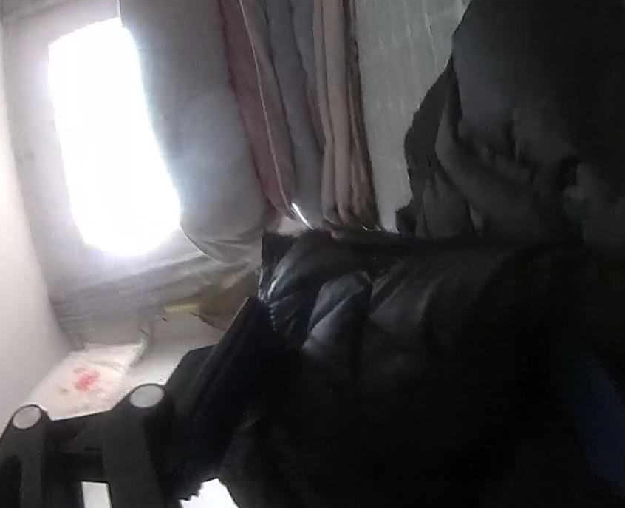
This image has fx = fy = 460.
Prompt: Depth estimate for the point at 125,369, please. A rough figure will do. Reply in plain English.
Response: The distance between the lens and the point at 125,369 is 241 cm.

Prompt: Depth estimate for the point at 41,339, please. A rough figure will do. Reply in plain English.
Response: The distance between the lens and the point at 41,339 is 263 cm.

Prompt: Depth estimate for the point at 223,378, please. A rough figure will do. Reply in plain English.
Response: The distance between the lens and the point at 223,378 is 9 cm.

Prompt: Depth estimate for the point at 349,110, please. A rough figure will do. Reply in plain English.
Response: The distance between the lens and the point at 349,110 is 73 cm.

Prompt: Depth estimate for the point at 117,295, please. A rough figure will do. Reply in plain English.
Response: The distance between the lens and the point at 117,295 is 285 cm.

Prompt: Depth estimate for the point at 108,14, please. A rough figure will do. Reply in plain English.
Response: The distance between the lens and the point at 108,14 is 236 cm.

